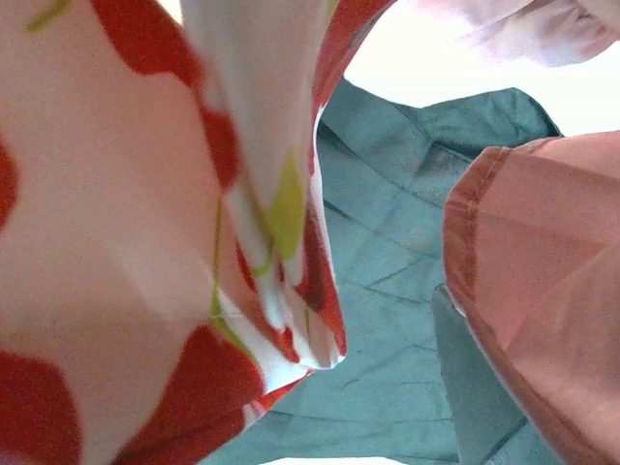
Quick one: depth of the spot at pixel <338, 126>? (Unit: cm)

Depth: 31.7 centimeters.

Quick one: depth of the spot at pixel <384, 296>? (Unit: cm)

Depth: 37.2 centimeters.

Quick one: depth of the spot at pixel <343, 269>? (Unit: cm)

Depth: 36.4 centimeters.

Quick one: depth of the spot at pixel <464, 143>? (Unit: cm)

Depth: 31.4 centimeters.

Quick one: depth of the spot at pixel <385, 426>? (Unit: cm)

Depth: 41.3 centimeters.

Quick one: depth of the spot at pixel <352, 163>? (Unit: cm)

Depth: 32.4 centimeters.

